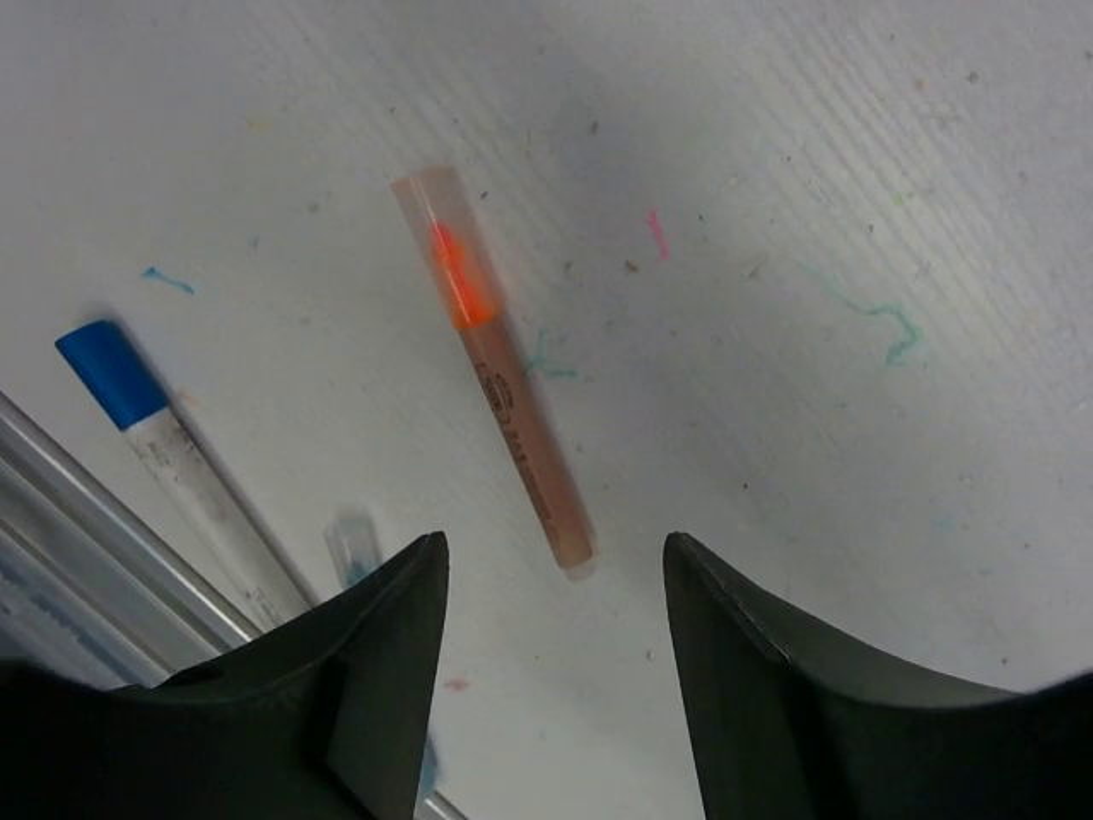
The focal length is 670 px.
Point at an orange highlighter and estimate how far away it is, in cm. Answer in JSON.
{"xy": [431, 195], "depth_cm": 16.8}
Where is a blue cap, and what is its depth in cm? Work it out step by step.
Pixel: (99, 354)
Endpoints: (82, 328), (145, 418)
Size in the image = √((145 − 82)² + (418 − 328)²) = 110 px
True size ≈ 3.1 cm
Distance = focal length × true size ÷ size in the image = 670 × 3.1 ÷ 110 = 18.9 cm
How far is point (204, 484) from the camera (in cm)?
21.1
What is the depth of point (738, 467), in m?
0.18
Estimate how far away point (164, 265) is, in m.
0.19
